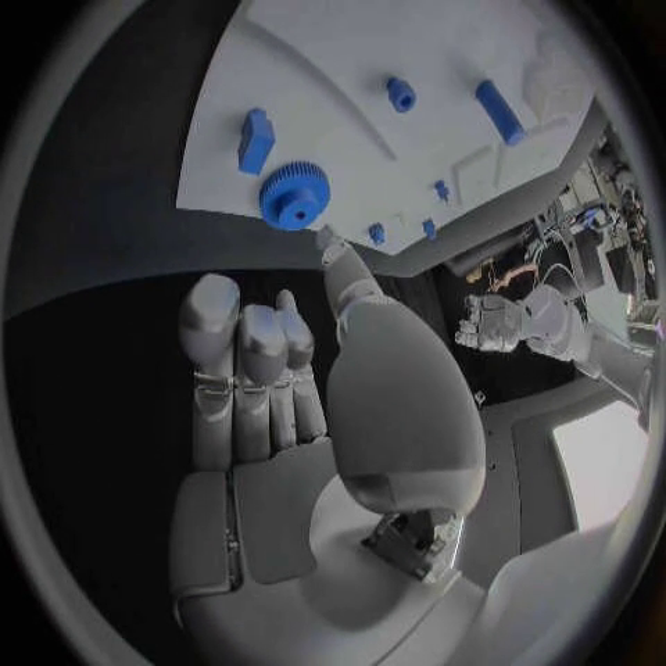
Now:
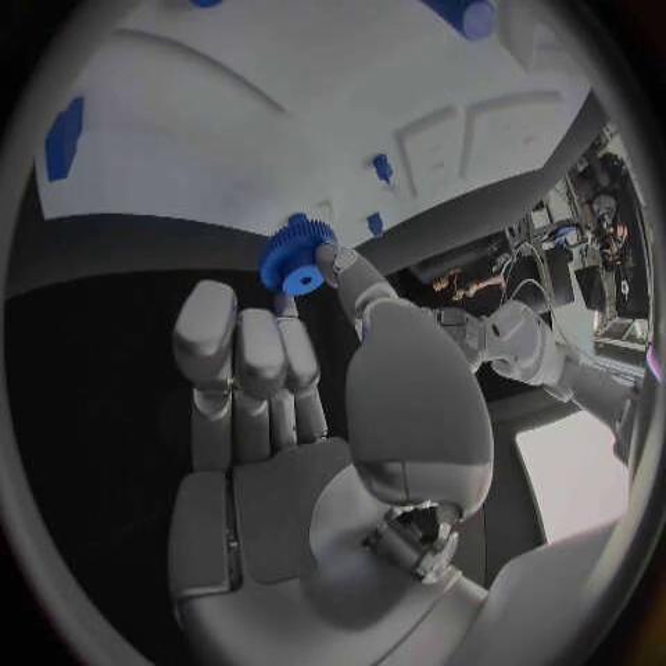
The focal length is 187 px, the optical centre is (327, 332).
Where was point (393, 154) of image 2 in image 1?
[449, 180]
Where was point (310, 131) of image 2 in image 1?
[401, 169]
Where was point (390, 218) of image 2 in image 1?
[440, 222]
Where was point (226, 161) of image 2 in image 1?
[345, 187]
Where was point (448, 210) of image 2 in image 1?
[483, 210]
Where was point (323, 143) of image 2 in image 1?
[407, 177]
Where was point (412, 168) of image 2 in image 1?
[461, 188]
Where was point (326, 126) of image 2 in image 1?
[412, 167]
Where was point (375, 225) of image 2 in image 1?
[429, 228]
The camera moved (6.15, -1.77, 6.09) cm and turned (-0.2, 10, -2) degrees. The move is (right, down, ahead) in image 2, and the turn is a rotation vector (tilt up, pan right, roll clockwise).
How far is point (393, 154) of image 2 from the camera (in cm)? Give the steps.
In image 1: (449, 180)
Lens distortion: too large to triangulate
Depth by eye: about 13.1 cm
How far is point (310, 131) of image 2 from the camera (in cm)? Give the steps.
In image 1: (401, 169)
Lens distortion: too large to triangulate
Depth by eye: about 9.7 cm
